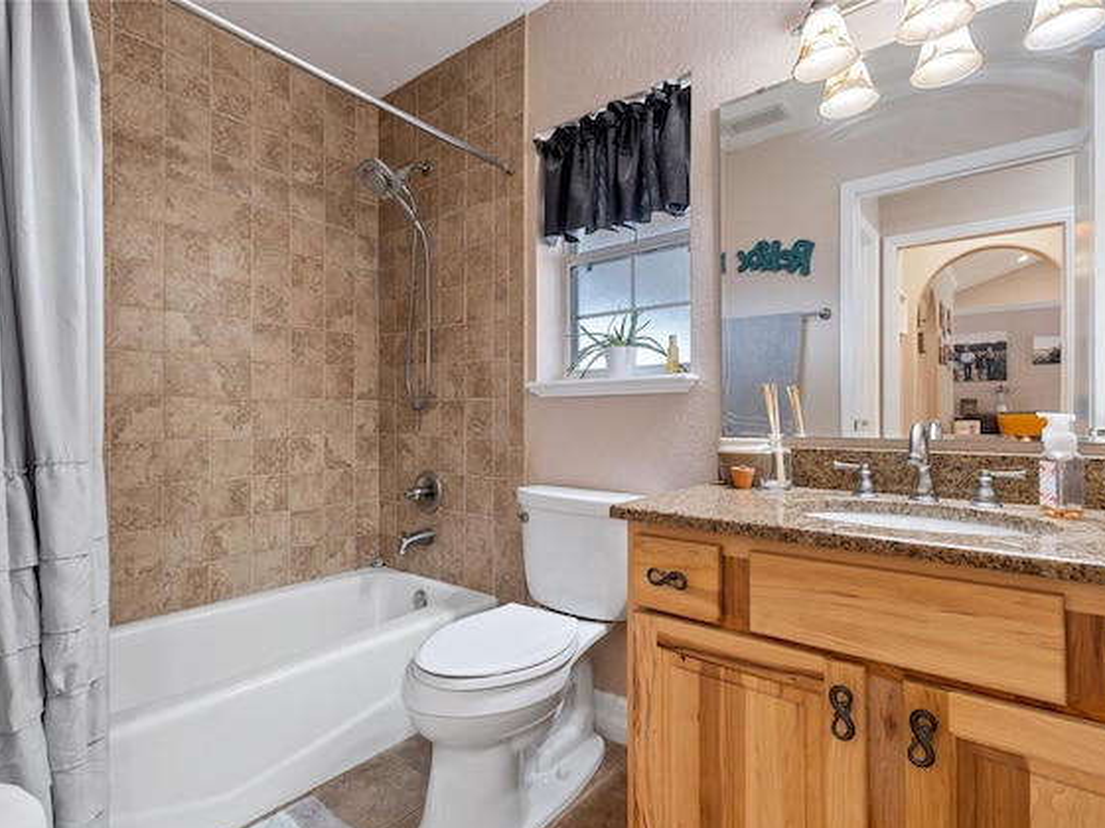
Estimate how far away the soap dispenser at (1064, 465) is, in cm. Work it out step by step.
Edge pixels: (1061, 412), (1061, 517)
Physical size ≈ 19.1 cm
Size in the image = 517 − 412 = 105 px
Focal length ≈ 590 px
Depth = focal length × physical size ÷ size in the image = 590 × 19.1 ÷ 105 = 107.3 cm
